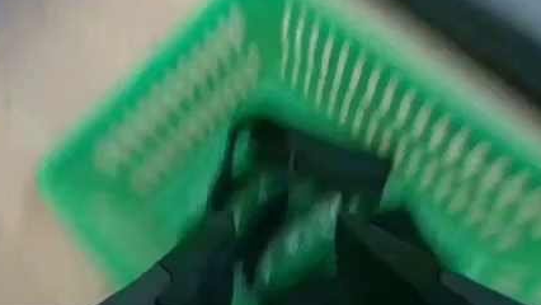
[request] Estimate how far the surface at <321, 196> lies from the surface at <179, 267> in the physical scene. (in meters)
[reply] 0.106 m
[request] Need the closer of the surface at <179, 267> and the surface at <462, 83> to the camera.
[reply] The surface at <179, 267>
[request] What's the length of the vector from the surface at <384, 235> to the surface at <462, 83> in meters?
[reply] 0.122 m
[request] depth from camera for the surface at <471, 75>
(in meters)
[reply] 0.186 m
